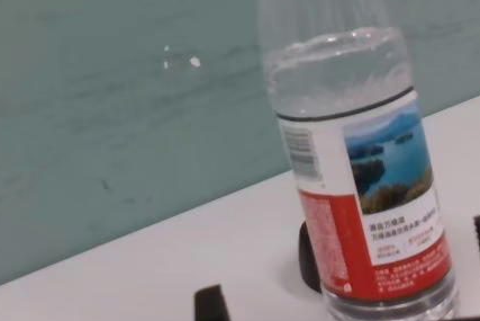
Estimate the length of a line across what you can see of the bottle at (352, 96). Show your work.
Real size: about 5.9 cm
Edge pixels: (277, 115), (411, 83)
Size in the image = sqrt((411 - 277)^2 + (115 - 83)^2) = 138 px
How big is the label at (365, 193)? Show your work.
Real size: about 8.7 cm
Edge pixels: (349, 113), (387, 298)
Size in the image = sqrt((387 - 349)^2 + (298 - 113)^2) = 189 px
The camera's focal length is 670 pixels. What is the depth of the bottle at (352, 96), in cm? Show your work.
Distance = focal length * real size / size in the image = 670 * 5.9 / 138 = 28.6 cm
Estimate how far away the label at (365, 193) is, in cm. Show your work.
Distance = focal length * real size / size in the image = 670 * 8.7 / 189 = 30.8 cm
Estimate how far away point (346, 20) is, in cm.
28.2
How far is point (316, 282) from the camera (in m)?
0.398
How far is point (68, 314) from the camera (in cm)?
46.3
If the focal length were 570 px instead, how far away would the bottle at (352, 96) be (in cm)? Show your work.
Distance = focal length * real size / size in the image = 570 * 5.9 / 138 = 24.4 cm
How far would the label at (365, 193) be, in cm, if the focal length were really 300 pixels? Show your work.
Distance = focal length * real size / size in the image = 300 * 8.7 / 189 = 13.8 cm
